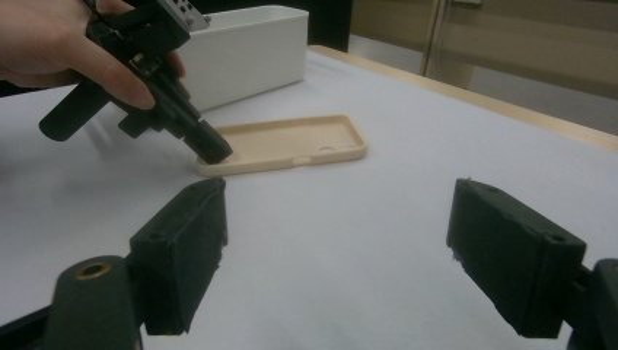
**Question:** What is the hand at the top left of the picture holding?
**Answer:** It is holding a black device with a tube-like end.

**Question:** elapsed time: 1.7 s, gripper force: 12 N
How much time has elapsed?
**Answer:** The elapsed time is 1.7 s.

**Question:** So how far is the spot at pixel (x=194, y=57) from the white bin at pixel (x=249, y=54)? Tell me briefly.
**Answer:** Roughly 7.4 cm.

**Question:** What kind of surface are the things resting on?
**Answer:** A white tabletop

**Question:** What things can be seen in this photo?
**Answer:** A hand, a black device, a white bin, a shallow beige tray and black gripper fingers

